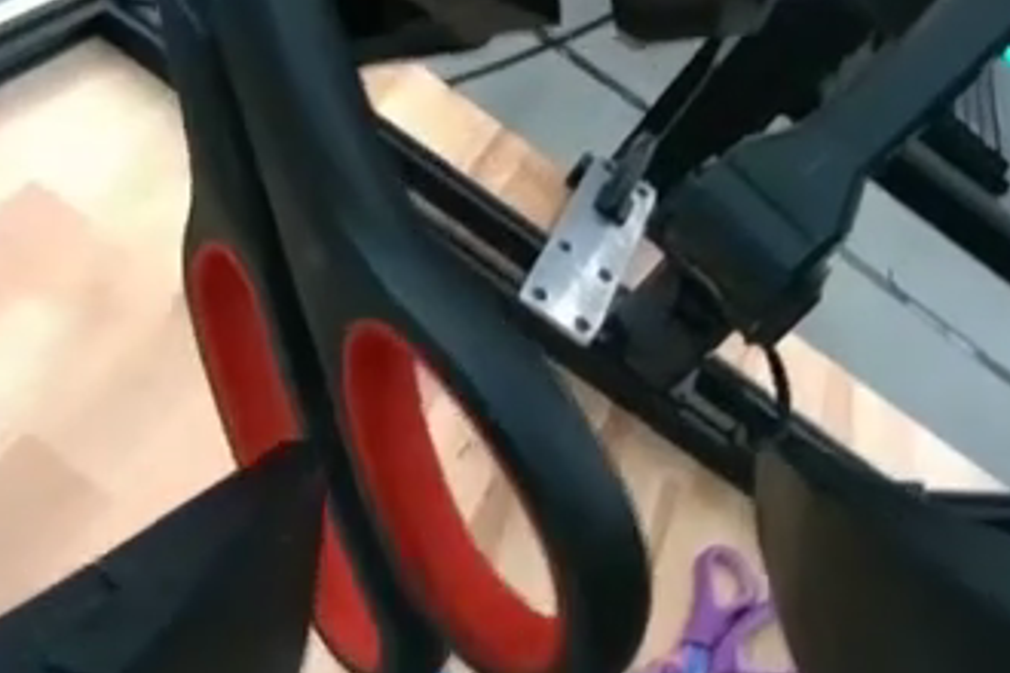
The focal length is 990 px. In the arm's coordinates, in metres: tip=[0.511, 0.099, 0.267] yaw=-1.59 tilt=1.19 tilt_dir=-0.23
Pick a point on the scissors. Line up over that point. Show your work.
Scissors: pixel (705, 662)
Going straight down, the gripper lands: below the image
Offset right in the image ≈ 0.263 m
Offset up in the image ≈ 0.153 m
Image right, in the arm's axes = (cos(yaw), sin(yaw)) = (cos(-1.59), sin(-1.59)) = (-0.019, -1.000)
Image up, in the arm's axes = (-sin(yaw), cos(yaw)) = (1.000, -0.019)
Move = offset right × image right + offset up × image up = 0.263 × (-0.019, -1.000) + 0.153 × (1.000, -0.019) = (0.148, -0.266) m
New position = tip + move = (0.511, 0.099) + (0.148, -0.266) = (0.659, -0.167) m
Length of the move = √(0.148² + (-0.266)²) = 0.304 m
Lined up already (within 0.02 m)? 0.304 ≥ 0.02, so no
